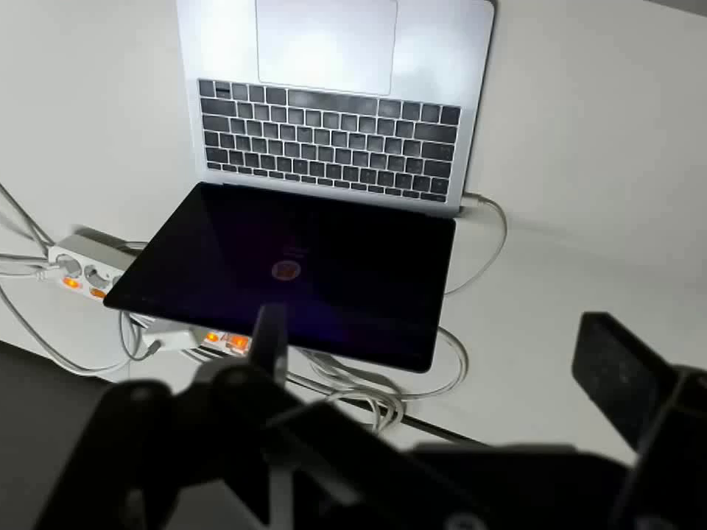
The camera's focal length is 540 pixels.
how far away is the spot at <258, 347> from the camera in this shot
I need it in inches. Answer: 5.1 inches
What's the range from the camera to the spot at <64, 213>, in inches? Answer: 28.6 inches
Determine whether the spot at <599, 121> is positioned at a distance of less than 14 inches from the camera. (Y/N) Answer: N
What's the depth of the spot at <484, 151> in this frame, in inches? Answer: 21.5 inches
